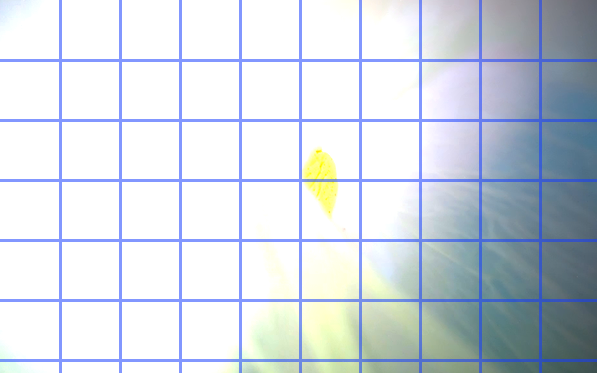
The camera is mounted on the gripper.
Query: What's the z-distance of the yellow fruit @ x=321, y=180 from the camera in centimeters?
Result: Around 16.8 centimetres
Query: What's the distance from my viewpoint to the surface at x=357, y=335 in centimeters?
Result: Around 13.1 centimetres
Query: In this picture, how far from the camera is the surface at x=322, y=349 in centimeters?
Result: Around 12.8 centimetres
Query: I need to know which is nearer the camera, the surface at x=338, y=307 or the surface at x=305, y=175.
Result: The surface at x=338, y=307
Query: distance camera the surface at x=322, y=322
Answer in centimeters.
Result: Around 13.4 centimetres
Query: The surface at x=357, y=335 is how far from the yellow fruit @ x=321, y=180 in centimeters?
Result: Around 9.7 centimetres
